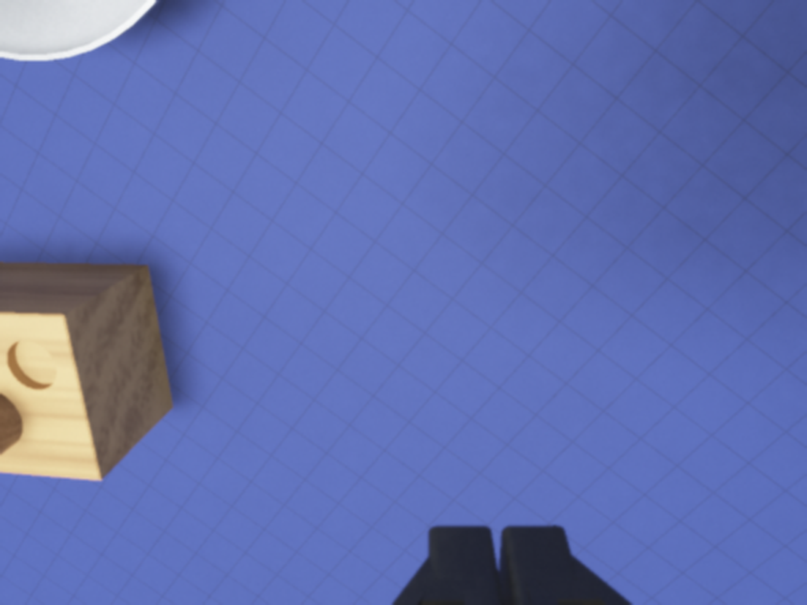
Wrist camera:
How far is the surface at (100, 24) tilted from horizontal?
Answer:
57°
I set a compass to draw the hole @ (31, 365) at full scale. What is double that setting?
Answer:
0.017m
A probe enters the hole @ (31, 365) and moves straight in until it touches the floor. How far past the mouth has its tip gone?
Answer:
0.004m
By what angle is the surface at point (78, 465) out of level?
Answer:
0°
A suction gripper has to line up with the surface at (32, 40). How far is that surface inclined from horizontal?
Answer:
63°
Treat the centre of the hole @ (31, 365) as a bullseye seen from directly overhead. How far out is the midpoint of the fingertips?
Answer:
0.150m
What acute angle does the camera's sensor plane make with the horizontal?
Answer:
24°
